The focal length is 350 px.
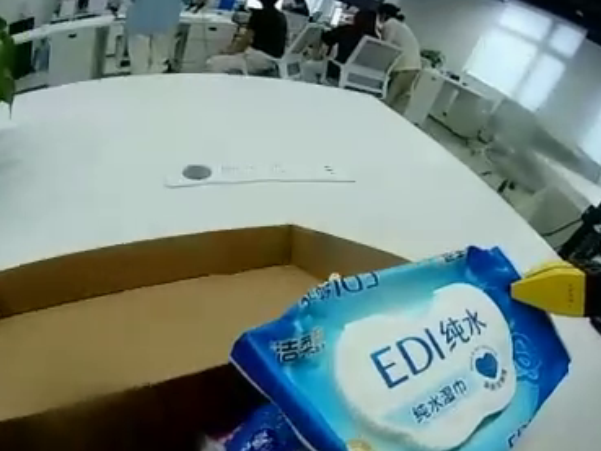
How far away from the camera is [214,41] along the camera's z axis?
2.550 metres

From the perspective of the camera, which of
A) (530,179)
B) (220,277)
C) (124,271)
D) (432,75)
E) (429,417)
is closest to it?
(429,417)

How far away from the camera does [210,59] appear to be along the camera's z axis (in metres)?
2.483

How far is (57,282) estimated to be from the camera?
0.231m

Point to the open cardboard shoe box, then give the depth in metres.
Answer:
(88, 367), 0.148 metres

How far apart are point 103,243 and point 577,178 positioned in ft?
9.015

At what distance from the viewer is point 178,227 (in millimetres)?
364

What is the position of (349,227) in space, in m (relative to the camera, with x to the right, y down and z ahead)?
(0.062, 0.002, 0.439)

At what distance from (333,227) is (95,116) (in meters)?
0.515

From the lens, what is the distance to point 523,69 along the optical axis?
3587 mm

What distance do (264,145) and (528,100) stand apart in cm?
450.0

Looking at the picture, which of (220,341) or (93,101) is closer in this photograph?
(220,341)

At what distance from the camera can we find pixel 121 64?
7.524 ft

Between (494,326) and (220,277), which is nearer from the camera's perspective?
(494,326)

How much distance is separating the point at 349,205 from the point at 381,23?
2.866 m

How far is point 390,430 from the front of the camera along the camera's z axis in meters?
0.109

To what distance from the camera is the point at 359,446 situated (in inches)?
4.10

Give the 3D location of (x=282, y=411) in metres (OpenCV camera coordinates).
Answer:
(-0.008, 0.066, 0.111)
